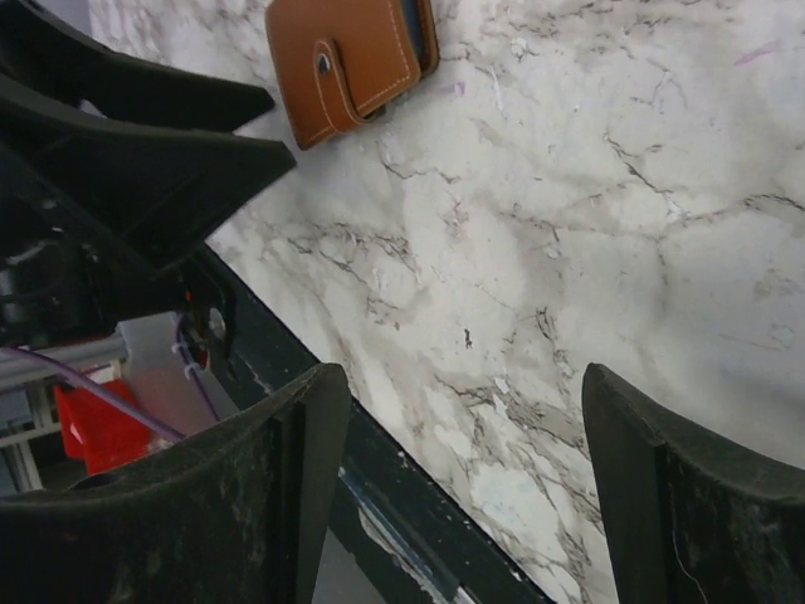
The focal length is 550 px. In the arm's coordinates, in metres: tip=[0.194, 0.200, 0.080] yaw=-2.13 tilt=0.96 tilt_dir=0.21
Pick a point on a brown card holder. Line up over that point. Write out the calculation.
Brown card holder: pixel (355, 47)
Where the gripper would land: (601, 325)
Offset right in the picture ≈ -0.111 m
Offset up in the picture ≈ 0.105 m
Picture right, in the arm's axes = (cos(yaw), sin(yaw)) = (cos(-2.13), sin(-2.13)) = (-0.531, -0.848)
Picture up, in the arm's axes = (-sin(yaw), cos(yaw)) = (0.848, -0.531)
Move = offset right × picture right + offset up × picture up = -0.111 × (-0.531, -0.848) + 0.105 × (0.848, -0.531) = (0.148, 0.038) m
Target = tip + move = (0.194, 0.200) + (0.148, 0.038) = (0.342, 0.238) m
Distance to move = √(0.148² + 0.038²) = 0.153 m
Lined up before moving (within 0.02 m)? 0.153 ≥ 0.02, so no
